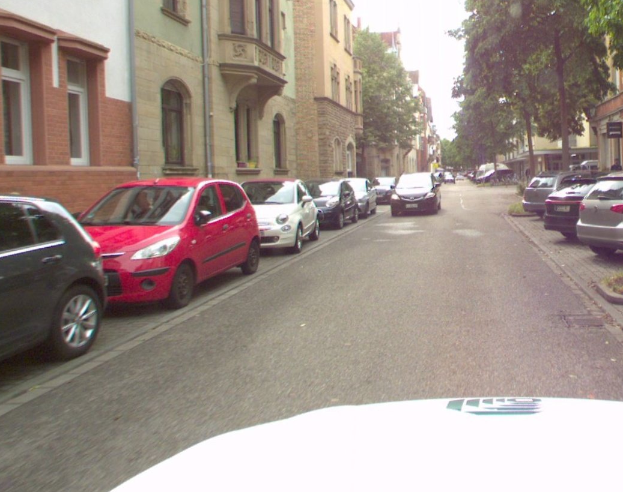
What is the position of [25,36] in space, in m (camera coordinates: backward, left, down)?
(-10.54, 4.26, -3.30)

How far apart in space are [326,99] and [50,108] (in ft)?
66.2

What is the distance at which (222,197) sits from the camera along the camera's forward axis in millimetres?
9169

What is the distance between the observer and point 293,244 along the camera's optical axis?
12.1 meters

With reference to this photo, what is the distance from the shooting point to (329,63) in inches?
1212

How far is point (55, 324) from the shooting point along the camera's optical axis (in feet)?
18.6

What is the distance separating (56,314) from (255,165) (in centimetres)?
1459

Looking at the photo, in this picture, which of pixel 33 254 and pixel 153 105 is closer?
pixel 33 254

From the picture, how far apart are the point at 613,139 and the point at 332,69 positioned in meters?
15.6

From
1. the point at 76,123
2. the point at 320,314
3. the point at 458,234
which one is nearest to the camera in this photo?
the point at 320,314

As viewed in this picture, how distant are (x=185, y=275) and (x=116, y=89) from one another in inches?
254

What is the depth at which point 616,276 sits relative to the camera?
7.05 m

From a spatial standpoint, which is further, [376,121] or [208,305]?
[376,121]

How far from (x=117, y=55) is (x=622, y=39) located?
9.75 metres

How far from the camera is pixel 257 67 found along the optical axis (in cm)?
1721

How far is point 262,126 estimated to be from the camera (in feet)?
66.9

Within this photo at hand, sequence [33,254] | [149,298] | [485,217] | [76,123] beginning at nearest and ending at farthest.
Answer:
[33,254] → [149,298] → [76,123] → [485,217]

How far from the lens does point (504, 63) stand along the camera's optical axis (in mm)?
19448

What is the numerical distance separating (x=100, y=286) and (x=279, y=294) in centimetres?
235

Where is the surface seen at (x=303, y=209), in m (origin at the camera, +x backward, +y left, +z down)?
(-12.87, 0.07, -0.78)

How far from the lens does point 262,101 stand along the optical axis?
19912mm

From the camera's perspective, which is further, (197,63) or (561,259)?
(197,63)

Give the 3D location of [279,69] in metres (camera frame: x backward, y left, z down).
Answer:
(-19.53, 0.91, -5.64)
